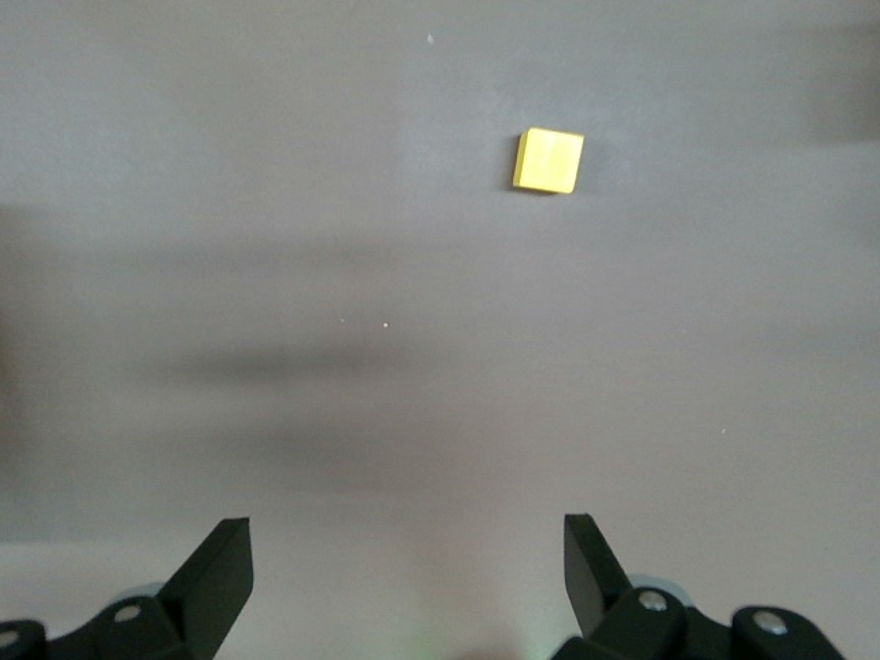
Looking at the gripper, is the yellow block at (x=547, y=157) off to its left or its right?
Right, judging by the image.
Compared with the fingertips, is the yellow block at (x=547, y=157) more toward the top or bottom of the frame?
The yellow block at (x=547, y=157) is closer to the top edge than the fingertips.
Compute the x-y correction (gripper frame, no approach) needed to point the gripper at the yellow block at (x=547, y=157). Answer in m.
It's 0.106 m right and 0.178 m up.
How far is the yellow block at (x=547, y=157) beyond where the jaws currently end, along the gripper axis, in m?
0.328 m forward.
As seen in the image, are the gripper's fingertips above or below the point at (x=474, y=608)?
In the image, the gripper's fingertips are above the point at (x=474, y=608).
